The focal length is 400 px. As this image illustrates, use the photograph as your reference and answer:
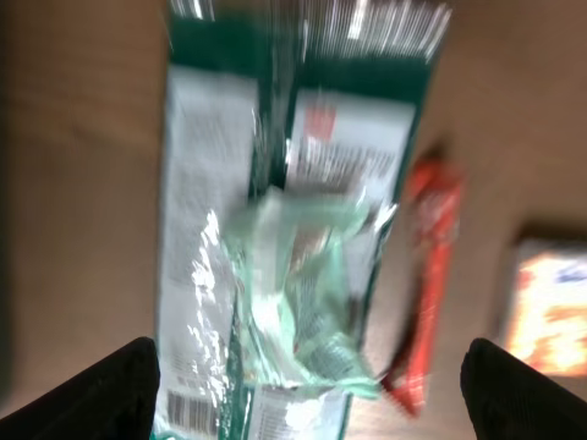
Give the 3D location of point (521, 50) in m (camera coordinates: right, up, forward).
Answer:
(0.120, 0.089, 0.204)

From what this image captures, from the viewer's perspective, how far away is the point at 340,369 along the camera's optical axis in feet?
0.704

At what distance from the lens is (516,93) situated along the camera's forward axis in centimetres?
21.0

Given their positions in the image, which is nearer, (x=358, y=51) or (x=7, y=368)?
(x=358, y=51)

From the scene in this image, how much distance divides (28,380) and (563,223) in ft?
1.232

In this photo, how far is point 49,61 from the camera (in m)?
0.228

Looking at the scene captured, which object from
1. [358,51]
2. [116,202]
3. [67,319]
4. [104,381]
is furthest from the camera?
[67,319]

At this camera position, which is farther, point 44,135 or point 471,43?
point 44,135

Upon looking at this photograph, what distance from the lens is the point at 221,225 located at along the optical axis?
0.747ft

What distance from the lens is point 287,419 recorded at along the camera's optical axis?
0.263m

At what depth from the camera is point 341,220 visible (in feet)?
0.640

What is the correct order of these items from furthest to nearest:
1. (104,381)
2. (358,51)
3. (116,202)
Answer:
(116,202) > (358,51) > (104,381)

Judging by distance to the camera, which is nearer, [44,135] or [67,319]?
[44,135]

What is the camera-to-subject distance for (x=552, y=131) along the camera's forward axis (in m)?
0.213

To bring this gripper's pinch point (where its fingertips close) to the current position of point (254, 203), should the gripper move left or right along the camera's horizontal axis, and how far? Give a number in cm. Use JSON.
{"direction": "left", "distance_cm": 2.3}

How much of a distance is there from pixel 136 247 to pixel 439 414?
0.233 metres

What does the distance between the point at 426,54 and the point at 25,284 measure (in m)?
0.289

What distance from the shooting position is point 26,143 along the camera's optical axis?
0.797 feet

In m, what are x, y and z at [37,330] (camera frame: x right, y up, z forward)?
(-0.178, -0.077, 0.280)

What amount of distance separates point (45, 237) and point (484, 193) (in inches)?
10.77

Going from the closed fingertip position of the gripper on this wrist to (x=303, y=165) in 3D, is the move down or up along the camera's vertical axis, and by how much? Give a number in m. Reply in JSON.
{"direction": "up", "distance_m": 0.063}

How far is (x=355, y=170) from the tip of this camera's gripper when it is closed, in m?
0.137

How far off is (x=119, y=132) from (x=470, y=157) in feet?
0.668

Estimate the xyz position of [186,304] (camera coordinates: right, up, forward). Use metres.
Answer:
(-0.066, -0.052, 0.246)

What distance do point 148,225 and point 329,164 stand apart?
12.0cm

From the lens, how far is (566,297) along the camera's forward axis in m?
0.207

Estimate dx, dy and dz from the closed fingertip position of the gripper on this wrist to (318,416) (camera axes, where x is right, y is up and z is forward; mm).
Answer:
(14, -95, 165)
